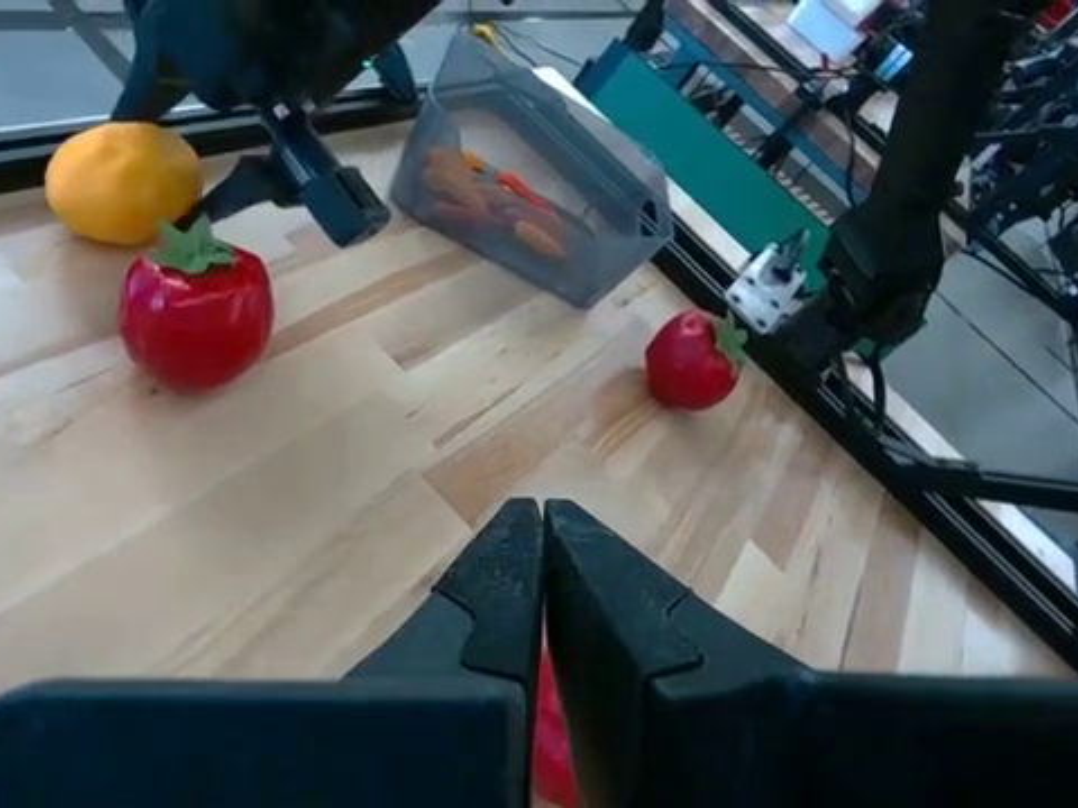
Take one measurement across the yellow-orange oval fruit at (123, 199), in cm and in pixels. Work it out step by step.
Real size ≈ 5.8 cm
Edge pixels: (123, 122), (123, 245)
Apparent size = 245 - 122 = 123 px
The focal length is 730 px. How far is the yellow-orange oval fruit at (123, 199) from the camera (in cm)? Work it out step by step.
Distance = focal length × real size / apparent size = 730 × 5.8 / 123 = 34.4 cm
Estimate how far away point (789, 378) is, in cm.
63.4
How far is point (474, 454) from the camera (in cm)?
40.6
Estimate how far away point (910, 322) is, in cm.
56.9
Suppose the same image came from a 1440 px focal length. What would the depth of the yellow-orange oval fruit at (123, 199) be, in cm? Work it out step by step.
Distance = focal length × real size / apparent size = 1440 × 5.8 / 123 = 67.9 cm
